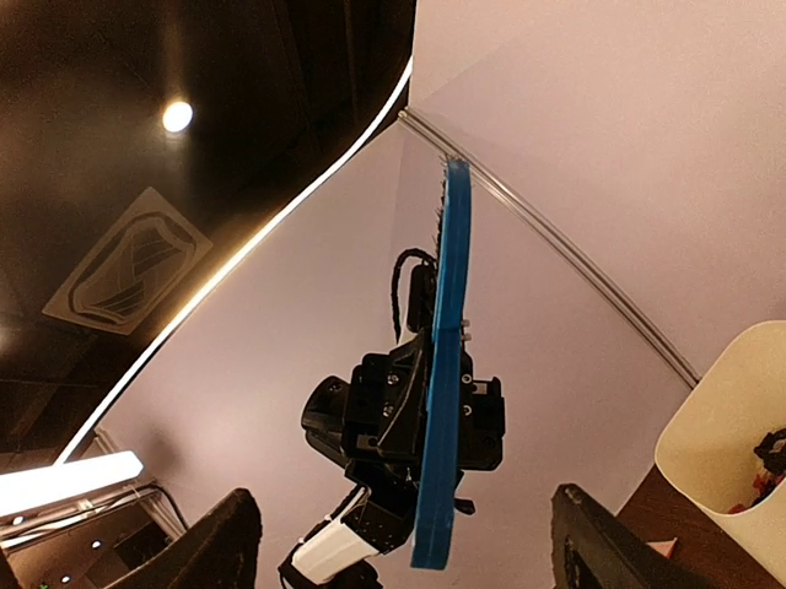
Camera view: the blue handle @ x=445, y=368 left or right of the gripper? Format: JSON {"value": "right"}
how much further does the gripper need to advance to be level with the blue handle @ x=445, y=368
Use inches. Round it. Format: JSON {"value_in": 2}
